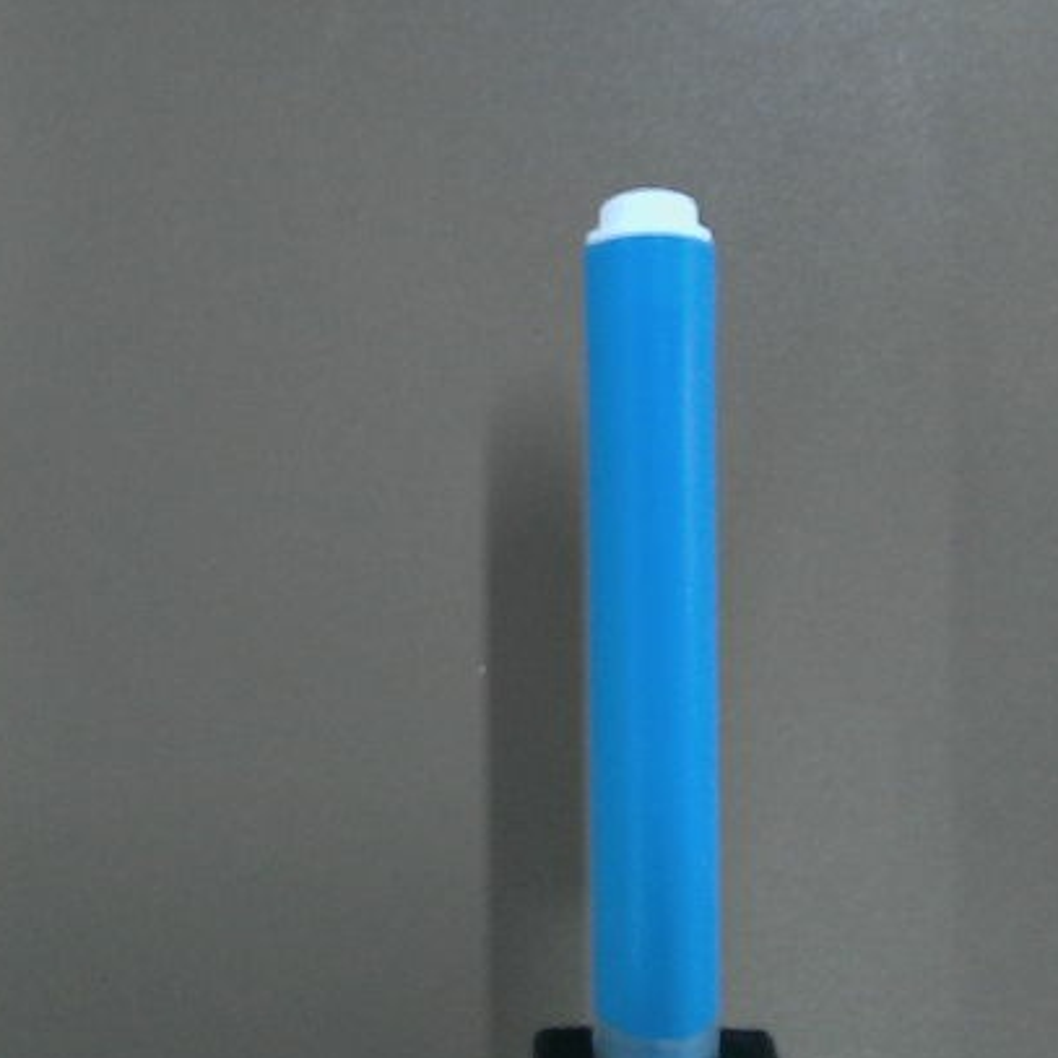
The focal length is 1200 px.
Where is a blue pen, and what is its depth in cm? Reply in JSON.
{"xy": [648, 256], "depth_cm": 12.8}
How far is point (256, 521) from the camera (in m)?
0.19
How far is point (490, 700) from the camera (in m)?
0.19
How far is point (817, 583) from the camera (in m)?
0.19
